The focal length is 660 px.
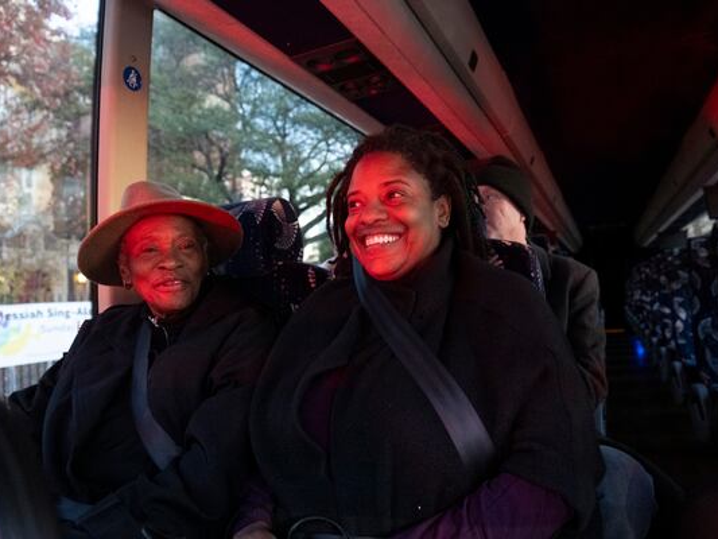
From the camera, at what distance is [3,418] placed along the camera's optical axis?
568 mm

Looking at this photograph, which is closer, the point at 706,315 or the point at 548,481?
the point at 548,481

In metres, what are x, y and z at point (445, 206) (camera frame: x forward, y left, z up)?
(1.75, -0.23, 0.17)

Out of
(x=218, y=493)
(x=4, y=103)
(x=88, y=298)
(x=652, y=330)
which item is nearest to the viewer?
(x=218, y=493)

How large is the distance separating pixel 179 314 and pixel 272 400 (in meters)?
0.61

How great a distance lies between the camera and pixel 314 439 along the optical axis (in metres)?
1.51

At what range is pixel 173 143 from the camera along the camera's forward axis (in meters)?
2.89

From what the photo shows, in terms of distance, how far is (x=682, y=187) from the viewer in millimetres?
8180

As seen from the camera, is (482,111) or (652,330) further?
(652,330)

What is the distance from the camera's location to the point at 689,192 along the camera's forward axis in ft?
26.9

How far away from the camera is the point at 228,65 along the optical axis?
3060 mm

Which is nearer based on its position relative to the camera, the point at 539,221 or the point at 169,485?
the point at 169,485

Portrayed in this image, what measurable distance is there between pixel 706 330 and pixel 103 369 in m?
4.17

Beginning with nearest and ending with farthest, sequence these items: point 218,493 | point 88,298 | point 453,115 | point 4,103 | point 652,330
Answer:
point 218,493, point 4,103, point 88,298, point 453,115, point 652,330

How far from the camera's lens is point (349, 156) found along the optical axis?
6.09 ft

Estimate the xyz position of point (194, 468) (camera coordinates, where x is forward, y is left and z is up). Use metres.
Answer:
(1.72, 0.42, -0.51)

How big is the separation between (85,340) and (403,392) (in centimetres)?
123

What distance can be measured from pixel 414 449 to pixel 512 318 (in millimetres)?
350

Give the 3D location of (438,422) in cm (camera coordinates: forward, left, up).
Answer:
(139, -17, -32)

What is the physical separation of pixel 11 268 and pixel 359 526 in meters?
1.49

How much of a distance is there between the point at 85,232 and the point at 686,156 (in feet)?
21.8

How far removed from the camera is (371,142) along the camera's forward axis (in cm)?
176

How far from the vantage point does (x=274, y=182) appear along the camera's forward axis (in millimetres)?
3488
